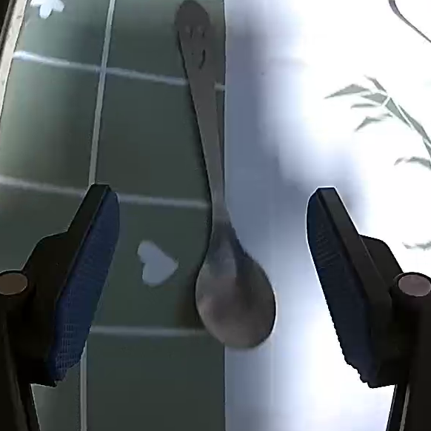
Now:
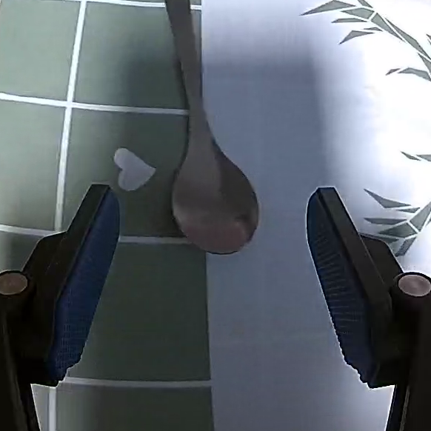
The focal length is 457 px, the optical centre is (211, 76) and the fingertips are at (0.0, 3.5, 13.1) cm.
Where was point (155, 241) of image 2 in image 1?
[175, 332]
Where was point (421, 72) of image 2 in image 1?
[424, 160]
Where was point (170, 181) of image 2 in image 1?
[193, 276]
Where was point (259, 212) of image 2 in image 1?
[276, 309]
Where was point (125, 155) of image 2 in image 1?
[148, 248]
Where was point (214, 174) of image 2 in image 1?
[234, 268]
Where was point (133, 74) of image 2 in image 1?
[154, 160]
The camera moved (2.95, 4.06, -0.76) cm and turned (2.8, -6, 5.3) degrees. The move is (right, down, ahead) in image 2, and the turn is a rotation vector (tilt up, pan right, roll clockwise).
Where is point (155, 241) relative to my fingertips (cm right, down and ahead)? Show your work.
In image 1: (175, 332)
Lens distortion: too large to triangulate
Depth: about 14.2 cm
Right of the camera: about -1.9 cm
Down from the camera: about 5.4 cm
From the fingertips = (right, down, depth) - fingertips = (-1.9, 5.4, 14.2) - (0.0, 3.5, 13.1) = (-1.9, 1.9, 1.1) cm
Is that point where the fingertips would close? no
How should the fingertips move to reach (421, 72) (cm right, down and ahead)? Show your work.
In image 1: (424, 160)
Lens distortion: too large to triangulate
Depth: about 19.0 cm
Right of the camera: about 9.4 cm
Down from the camera: about -0.2 cm
From the fingertips = (right, down, depth) - fingertips = (9.4, -0.2, 19.0) - (0.0, 3.5, 13.1) = (9.4, -3.7, 5.9) cm
Is that point where the fingertips would close? no
